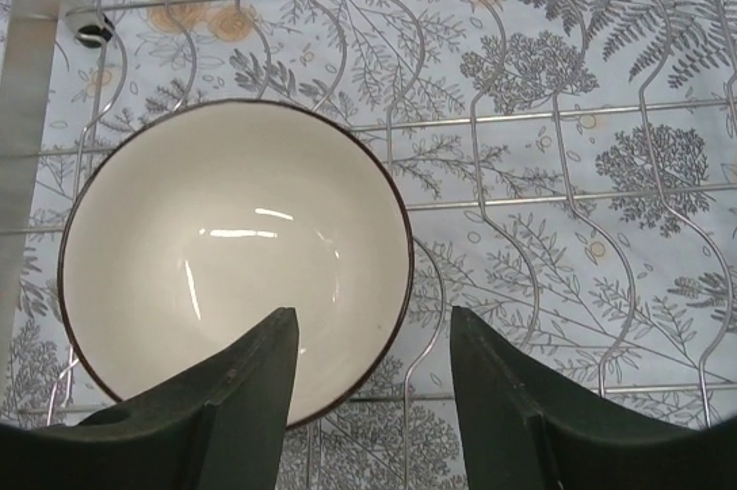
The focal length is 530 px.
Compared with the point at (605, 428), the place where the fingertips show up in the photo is higher.
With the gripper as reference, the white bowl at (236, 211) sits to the left.
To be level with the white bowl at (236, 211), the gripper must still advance 57 mm.
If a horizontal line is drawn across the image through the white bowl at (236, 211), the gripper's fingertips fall below it.
